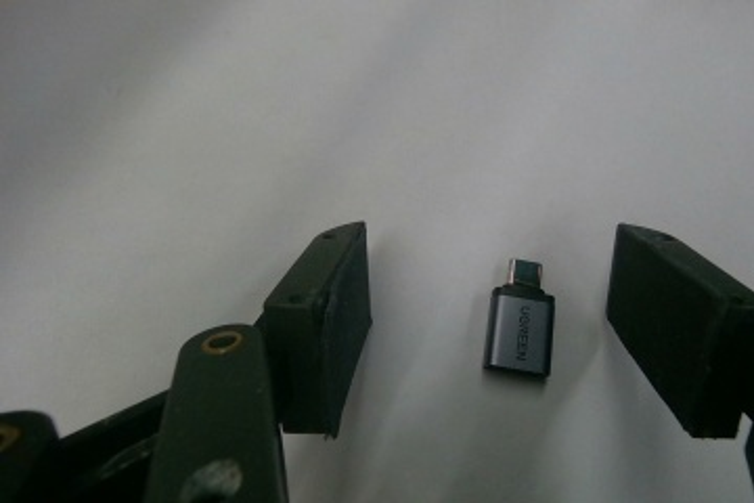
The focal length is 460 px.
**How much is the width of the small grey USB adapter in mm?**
14

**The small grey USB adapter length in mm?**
26

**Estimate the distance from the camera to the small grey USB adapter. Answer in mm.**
104

